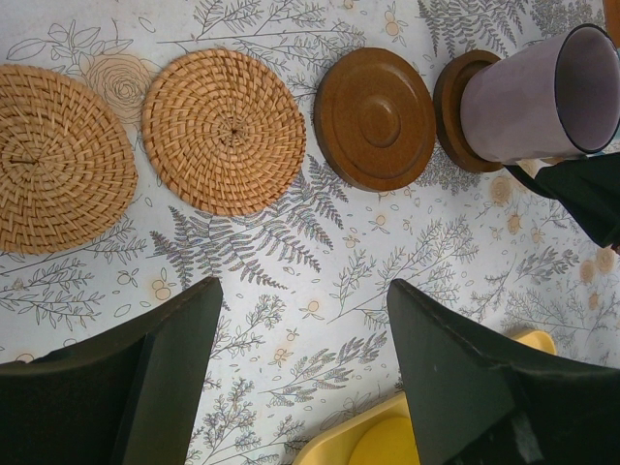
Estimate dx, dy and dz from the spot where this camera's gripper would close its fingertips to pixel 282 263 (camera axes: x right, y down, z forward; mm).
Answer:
(-18, 0, 120)

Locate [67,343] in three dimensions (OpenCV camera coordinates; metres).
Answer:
(-0.140, 0.060, 0.212)

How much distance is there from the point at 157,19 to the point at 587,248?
19.21 inches

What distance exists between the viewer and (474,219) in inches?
13.84

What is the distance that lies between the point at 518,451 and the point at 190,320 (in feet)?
0.286

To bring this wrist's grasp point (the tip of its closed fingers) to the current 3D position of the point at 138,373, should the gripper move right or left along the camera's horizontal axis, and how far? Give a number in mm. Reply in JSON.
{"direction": "left", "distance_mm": 33}

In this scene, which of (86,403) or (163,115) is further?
(163,115)

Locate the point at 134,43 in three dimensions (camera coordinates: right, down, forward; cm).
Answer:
(-10.7, -11.6, 22.2)

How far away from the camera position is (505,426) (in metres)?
0.062

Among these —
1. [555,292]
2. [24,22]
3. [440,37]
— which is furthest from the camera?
[555,292]

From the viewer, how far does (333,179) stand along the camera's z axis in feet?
0.935

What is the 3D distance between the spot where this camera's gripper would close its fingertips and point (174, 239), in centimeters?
12.1

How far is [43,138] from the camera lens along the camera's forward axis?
0.653 feet

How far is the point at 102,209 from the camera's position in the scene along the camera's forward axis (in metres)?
0.214

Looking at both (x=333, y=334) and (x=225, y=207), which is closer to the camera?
(x=225, y=207)

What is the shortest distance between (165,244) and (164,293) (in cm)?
3.0

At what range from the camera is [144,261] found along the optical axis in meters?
0.229

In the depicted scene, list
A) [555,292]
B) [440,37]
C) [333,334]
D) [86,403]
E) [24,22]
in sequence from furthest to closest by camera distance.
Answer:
[555,292], [440,37], [333,334], [24,22], [86,403]

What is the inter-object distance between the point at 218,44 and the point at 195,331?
20.3cm

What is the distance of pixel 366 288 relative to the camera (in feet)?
0.988

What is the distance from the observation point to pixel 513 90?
27.1 centimetres

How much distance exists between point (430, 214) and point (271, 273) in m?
0.152

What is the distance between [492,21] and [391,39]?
127mm

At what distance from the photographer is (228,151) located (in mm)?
244

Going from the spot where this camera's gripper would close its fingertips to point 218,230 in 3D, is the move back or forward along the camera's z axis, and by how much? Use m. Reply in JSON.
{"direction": "forward", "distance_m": 0.099}

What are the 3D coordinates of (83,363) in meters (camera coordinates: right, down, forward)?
(-0.041, 0.023, 0.067)
